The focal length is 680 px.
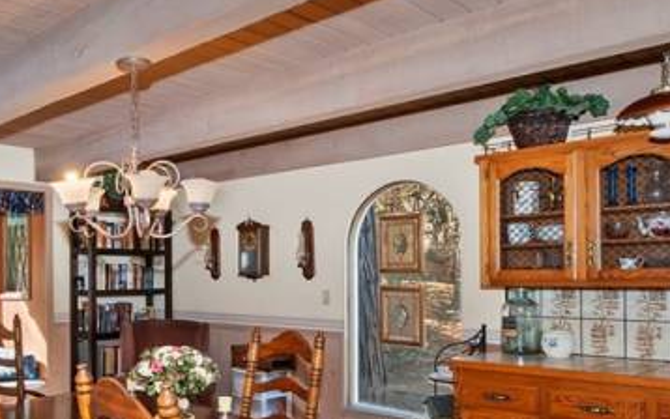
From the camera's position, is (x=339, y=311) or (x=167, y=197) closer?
(x=167, y=197)

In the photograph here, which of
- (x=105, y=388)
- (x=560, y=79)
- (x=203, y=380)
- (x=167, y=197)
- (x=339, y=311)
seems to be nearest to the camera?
(x=105, y=388)

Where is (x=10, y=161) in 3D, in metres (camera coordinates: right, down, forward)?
(-2.58, -0.38, 5.15)

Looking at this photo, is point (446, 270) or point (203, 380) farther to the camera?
point (446, 270)

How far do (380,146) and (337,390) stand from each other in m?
1.63

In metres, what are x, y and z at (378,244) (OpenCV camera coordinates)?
(0.27, 0.24, 4.62)

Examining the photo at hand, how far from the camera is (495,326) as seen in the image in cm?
392

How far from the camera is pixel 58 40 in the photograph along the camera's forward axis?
2721 mm

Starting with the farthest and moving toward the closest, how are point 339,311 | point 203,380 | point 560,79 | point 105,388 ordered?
point 339,311 → point 560,79 → point 203,380 → point 105,388

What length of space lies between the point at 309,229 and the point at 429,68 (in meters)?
1.95

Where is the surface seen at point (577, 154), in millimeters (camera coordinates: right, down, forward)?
(1079, -236, 3395)

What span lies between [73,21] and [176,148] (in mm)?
1535

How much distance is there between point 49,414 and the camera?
8.93ft

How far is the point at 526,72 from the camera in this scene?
286cm

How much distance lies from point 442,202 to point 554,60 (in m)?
1.71

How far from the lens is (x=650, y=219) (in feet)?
10.8

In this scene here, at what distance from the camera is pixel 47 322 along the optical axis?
522cm

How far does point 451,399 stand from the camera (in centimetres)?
375

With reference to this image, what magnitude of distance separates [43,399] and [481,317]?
2.41 m

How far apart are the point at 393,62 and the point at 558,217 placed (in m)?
1.11

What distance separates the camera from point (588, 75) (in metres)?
3.74

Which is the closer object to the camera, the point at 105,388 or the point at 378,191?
the point at 105,388

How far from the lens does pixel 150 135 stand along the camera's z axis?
431cm
